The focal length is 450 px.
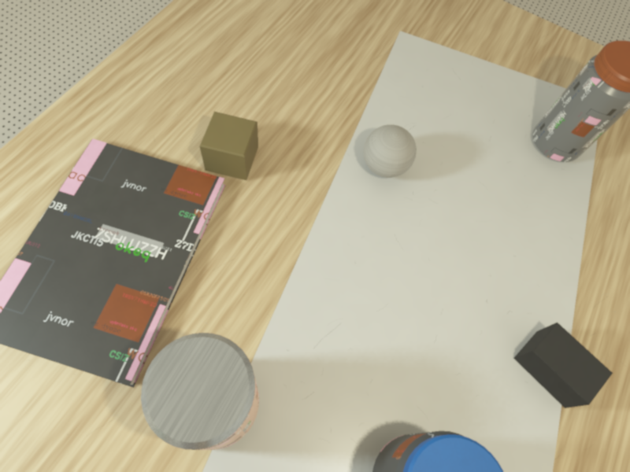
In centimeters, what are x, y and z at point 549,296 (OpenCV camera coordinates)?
(24.1, 6.3, 46.7)

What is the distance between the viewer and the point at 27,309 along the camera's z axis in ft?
1.325

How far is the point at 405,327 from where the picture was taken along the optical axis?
0.440 meters

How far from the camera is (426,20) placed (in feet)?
2.074

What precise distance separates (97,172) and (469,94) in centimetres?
45.1

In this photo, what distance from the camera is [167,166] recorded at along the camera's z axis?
47.9 centimetres

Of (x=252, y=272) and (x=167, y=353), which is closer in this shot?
(x=167, y=353)

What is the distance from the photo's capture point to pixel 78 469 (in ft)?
1.205

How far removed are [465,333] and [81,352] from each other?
1.157 ft

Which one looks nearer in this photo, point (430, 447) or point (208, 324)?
point (430, 447)

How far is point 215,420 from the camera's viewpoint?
0.949 feet

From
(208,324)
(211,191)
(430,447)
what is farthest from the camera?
(211,191)

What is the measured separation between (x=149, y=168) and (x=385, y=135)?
9.80 inches

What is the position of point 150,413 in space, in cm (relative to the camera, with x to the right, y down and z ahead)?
(-10.5, 11.3, 28.8)

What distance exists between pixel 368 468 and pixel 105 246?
31.3 centimetres

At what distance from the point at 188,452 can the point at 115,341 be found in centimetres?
11.4

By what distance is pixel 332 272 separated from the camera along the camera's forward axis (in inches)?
18.01

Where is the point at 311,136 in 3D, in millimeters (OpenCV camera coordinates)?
(-4, -116, 529)

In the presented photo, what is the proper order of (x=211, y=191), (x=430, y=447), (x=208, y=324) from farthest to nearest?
(x=211, y=191)
(x=208, y=324)
(x=430, y=447)

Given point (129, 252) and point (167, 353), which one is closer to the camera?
point (167, 353)

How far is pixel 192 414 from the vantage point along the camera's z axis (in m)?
0.289

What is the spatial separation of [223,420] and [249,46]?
46.6 cm

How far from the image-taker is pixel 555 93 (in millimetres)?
591
